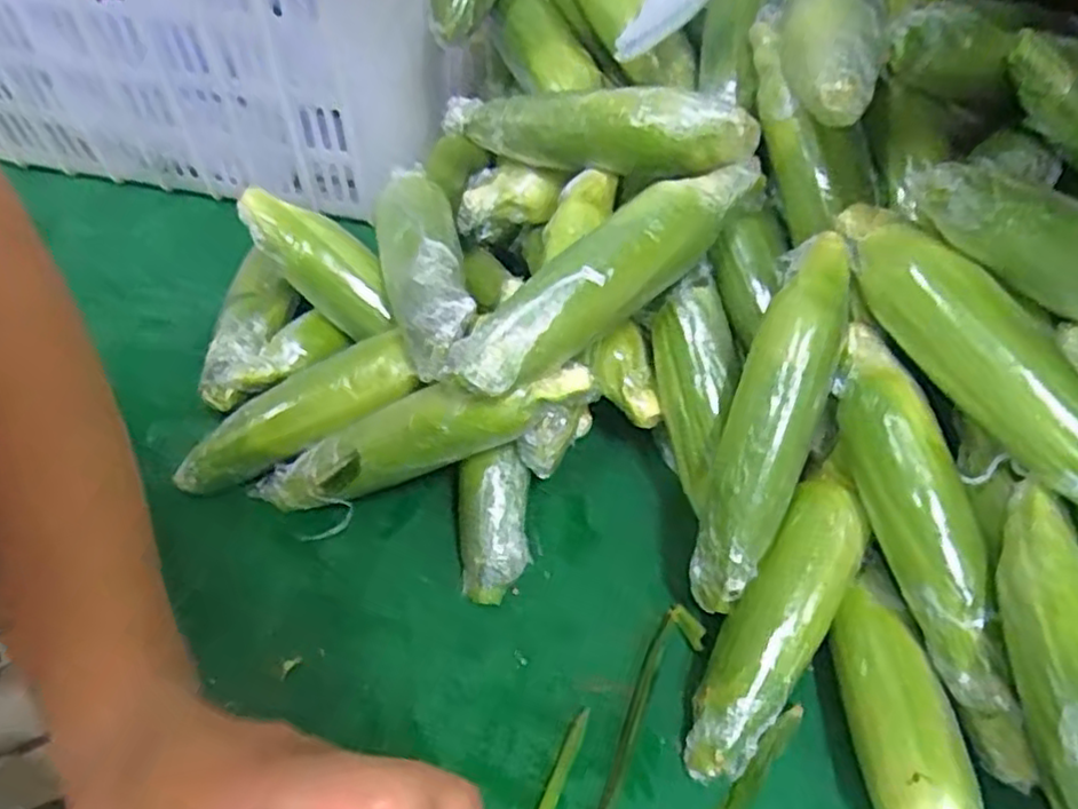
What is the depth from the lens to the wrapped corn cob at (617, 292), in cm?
48.5
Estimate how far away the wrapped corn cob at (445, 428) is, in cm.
51.7
